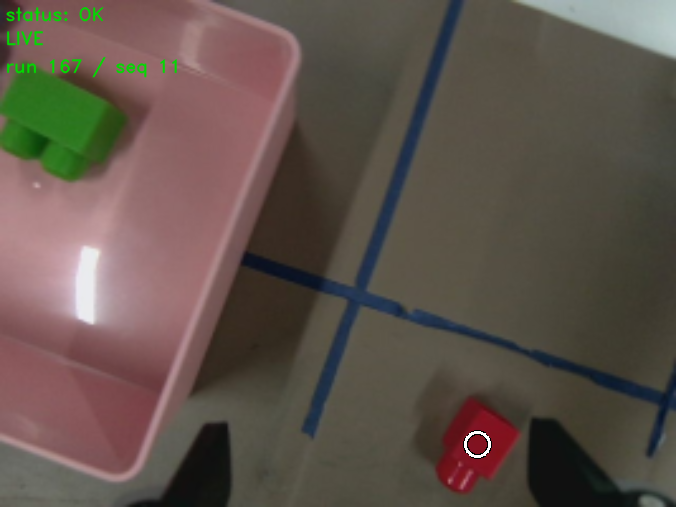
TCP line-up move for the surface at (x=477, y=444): Right: 7.7 cm and down: 8.3 cm.
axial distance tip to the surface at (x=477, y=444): 15.0 cm.
